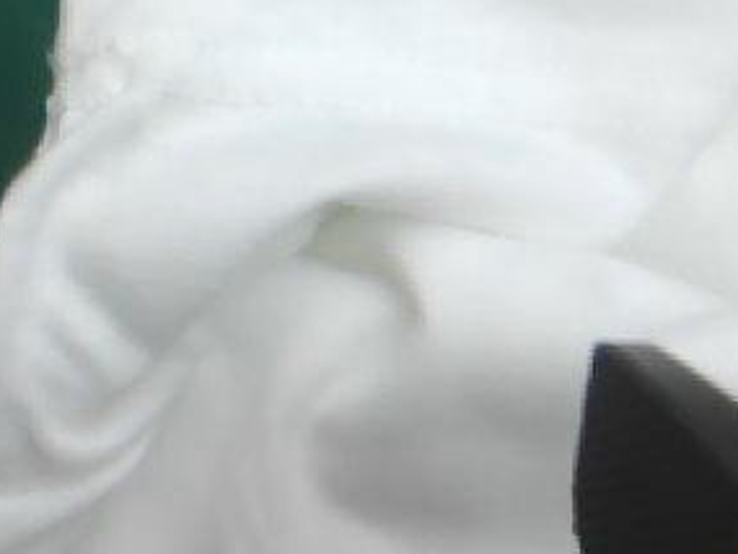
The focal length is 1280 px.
Operator: Pixel (x=568, y=9) vs pixel (x=666, y=487): is the first one farther from the camera? Answer yes or no.
Robot: Yes.
Operator: From where this photo was taken, how far away is pixel (x=630, y=449)? Tell me briefly.
Robot: Somewhere near 0.115 m.
Operator: How much further from the camera does pixel (x=423, y=76) appear to be than pixel (x=620, y=513)? Tell me briefly.
Robot: That's about 0.065 m.
Operator: How much is the distance from pixel (x=620, y=513) to pixel (x=666, y=487)? Tell me briefly.
Robot: Close to 0.010 m.
Operator: What depth would a depth sensor at the camera report for pixel (x=630, y=40)? Tell me briefly.
Robot: The depth is 0.192 m.
Operator: what is distance of pixel (x=449, y=539) to the camera
Tell me briefly.
Robot: I'd estimate 0.183 m.
